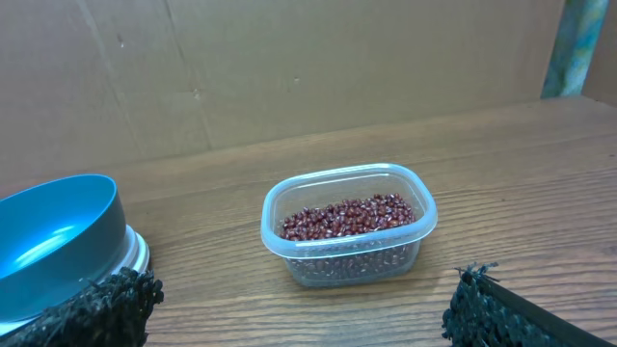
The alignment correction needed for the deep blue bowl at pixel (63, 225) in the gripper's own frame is 12 in to the left and 6 in down.
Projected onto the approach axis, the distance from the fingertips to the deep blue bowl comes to 9 in.
